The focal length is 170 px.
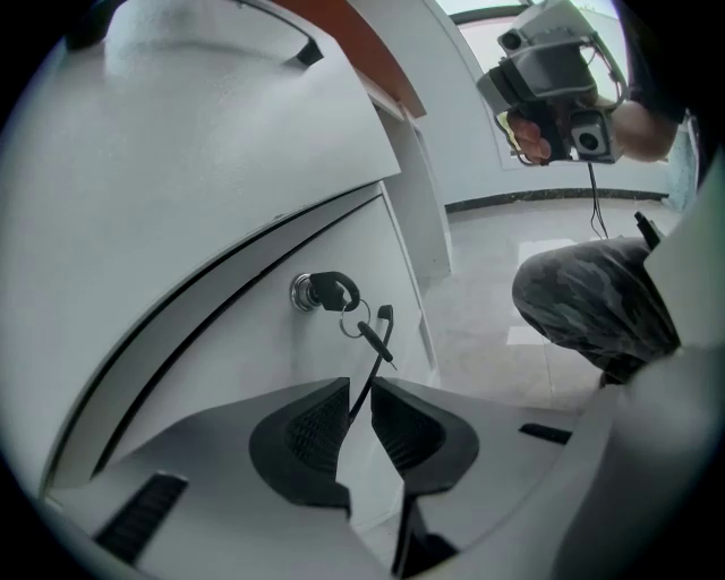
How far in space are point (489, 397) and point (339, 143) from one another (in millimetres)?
533

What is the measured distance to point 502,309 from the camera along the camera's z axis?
0.49 m

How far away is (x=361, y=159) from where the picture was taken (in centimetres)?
9.7

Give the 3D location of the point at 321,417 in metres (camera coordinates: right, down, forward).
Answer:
(-0.019, 0.060, 0.070)

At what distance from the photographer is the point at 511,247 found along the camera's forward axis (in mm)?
723

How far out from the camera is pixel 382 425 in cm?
8.5

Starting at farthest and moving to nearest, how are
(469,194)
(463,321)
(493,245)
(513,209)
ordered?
(469,194), (513,209), (493,245), (463,321)

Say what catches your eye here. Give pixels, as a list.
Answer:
- key (330, 291)

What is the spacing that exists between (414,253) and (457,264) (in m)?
0.25

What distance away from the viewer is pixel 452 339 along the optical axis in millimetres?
503

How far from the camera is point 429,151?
123.5 cm

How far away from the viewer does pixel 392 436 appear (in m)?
0.08

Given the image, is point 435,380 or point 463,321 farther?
point 463,321

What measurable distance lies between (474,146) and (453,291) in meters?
1.41

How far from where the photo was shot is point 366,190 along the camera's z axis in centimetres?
16.2

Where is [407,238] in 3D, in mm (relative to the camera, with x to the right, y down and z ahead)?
(206, -243, 744)

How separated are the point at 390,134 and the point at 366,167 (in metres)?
0.63

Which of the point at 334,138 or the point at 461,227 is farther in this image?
the point at 461,227
